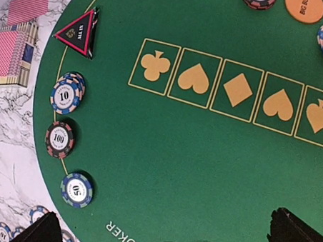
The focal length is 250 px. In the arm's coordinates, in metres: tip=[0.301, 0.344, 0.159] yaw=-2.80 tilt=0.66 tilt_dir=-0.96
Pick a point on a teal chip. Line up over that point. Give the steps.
Teal chip: pixel (76, 188)
Spot straight below the gripper: (196, 182)
Offset right in the picture ~ -0.131 m
Offset up in the picture ~ -0.012 m
Picture right, in the arm's axes = (cos(yaw), sin(yaw)) = (cos(-2.80), sin(-2.80)) = (-0.942, -0.335)
Picture up, in the arm's axes = (-sin(yaw), cos(yaw)) = (0.335, -0.942)
Move = offset right * picture right + offset up * picture up = -0.131 * (-0.942, -0.335) + (-0.012) * (0.335, -0.942) = (0.119, 0.055) m
New position = tip + move = (0.301, 0.344) + (0.119, 0.055) = (0.420, 0.399) m
Distance to move = sqrt(0.119**2 + 0.055**2) = 0.131 m
Lined up to begin with (within 0.02 m)? 0.131 >= 0.02, so no
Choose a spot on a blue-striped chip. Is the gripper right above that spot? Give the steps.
Blue-striped chip: pixel (64, 95)
Spot straight below the gripper: (196, 182)
Offset right in the picture ~ -0.143 m
Offset up in the picture ~ 0.092 m
Picture right, in the arm's axes = (cos(yaw), sin(yaw)) = (cos(-2.80), sin(-2.80)) = (-0.942, -0.335)
Picture up, in the arm's axes = (-sin(yaw), cos(yaw)) = (0.335, -0.942)
Move = offset right * picture right + offset up * picture up = -0.143 * (-0.942, -0.335) + 0.092 * (0.335, -0.942) = (0.166, -0.039) m
New position = tip + move = (0.301, 0.344) + (0.166, -0.039) = (0.467, 0.305) m
Distance to move = sqrt(0.166**2 + (-0.039)**2) = 0.171 m
Lined up (within 0.02 m)? 0.171 >= 0.02, so no
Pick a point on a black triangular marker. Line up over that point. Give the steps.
Black triangular marker: pixel (78, 32)
Spot straight below the gripper: (196, 182)
Offset right in the picture ~ -0.132 m
Offset up in the picture ~ 0.170 m
Picture right, in the arm's axes = (cos(yaw), sin(yaw)) = (cos(-2.80), sin(-2.80)) = (-0.942, -0.335)
Picture up, in the arm's axes = (-sin(yaw), cos(yaw)) = (0.335, -0.942)
Move = offset right * picture right + offset up * picture up = -0.132 * (-0.942, -0.335) + 0.170 * (0.335, -0.942) = (0.181, -0.116) m
New position = tip + move = (0.301, 0.344) + (0.181, -0.116) = (0.482, 0.228) m
Distance to move = sqrt(0.181**2 + (-0.116)**2) = 0.215 m
Lined up to begin with (within 0.02 m)? 0.215 >= 0.02, so no
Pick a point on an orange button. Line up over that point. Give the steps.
Orange button: pixel (304, 4)
Spot straight below the gripper: (196, 182)
Offset right in the picture ~ 0.135 m
Offset up in the picture ~ 0.185 m
Picture right, in the arm's axes = (cos(yaw), sin(yaw)) = (cos(-2.80), sin(-2.80)) = (-0.942, -0.335)
Picture up, in the arm's axes = (-sin(yaw), cos(yaw)) = (0.335, -0.942)
Move = offset right * picture right + offset up * picture up = 0.135 * (-0.942, -0.335) + 0.185 * (0.335, -0.942) = (-0.065, -0.219) m
New position = tip + move = (0.301, 0.344) + (-0.065, -0.219) = (0.236, 0.125) m
Distance to move = sqrt((-0.065)**2 + (-0.219)**2) = 0.228 m
Lined up to begin with (within 0.02 m)? 0.228 >= 0.02, so no
